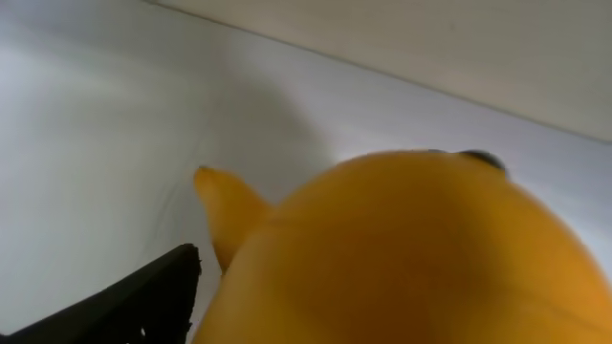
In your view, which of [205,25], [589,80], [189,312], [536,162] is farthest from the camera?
[205,25]

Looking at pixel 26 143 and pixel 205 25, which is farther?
pixel 205 25

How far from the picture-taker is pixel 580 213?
0.169 meters

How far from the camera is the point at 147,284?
0.075m

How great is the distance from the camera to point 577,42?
14.3 centimetres

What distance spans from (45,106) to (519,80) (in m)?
0.266

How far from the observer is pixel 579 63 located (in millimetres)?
152

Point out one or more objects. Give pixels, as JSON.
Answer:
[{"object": "plush", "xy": [411, 258]}]

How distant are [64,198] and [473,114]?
233 mm

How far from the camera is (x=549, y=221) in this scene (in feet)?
0.555

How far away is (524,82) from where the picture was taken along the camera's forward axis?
17.1 cm

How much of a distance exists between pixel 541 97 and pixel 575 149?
4.0 centimetres

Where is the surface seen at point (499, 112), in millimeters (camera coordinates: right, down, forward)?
(124, -37, 190)

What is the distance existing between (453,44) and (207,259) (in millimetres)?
168

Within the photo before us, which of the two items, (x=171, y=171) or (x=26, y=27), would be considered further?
(x=26, y=27)

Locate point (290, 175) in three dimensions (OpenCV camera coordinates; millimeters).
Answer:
(-5, 1, 167)

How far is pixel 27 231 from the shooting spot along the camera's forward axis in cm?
14.9

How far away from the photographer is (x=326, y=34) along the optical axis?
185 mm
